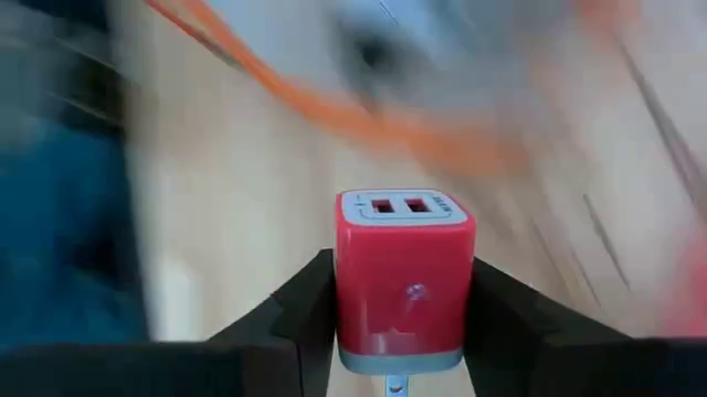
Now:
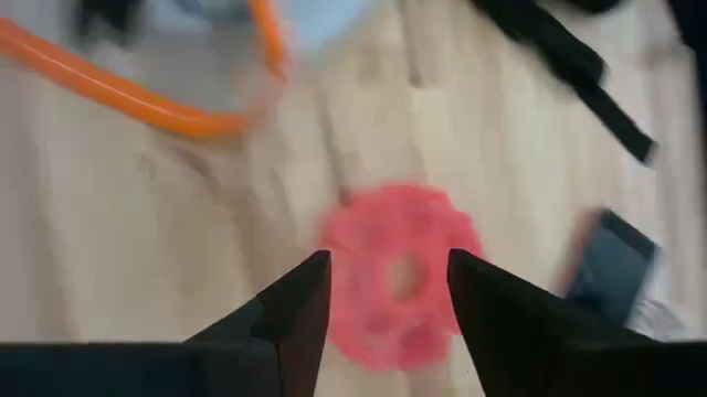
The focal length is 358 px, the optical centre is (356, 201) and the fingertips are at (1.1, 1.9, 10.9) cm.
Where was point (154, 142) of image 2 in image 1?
[427, 170]
